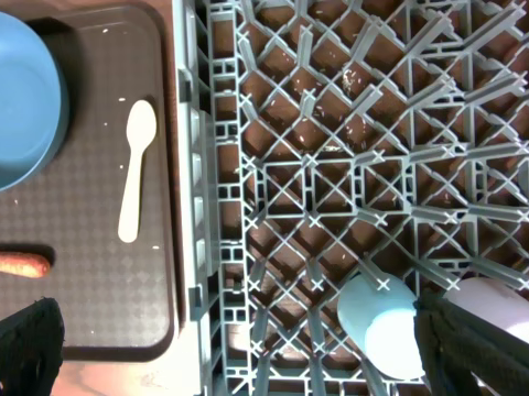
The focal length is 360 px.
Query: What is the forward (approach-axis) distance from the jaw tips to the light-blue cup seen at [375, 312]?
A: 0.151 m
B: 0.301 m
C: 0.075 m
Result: A
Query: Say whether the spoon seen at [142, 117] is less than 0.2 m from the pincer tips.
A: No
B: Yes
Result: A
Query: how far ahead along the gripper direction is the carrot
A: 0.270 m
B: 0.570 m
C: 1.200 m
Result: A
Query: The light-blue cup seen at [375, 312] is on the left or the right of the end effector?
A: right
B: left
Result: A
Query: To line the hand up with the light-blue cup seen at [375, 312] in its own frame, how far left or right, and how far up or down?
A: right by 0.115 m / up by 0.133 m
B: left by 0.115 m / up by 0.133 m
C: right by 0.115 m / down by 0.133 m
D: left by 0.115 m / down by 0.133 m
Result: C
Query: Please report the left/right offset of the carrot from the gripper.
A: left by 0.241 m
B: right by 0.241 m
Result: A
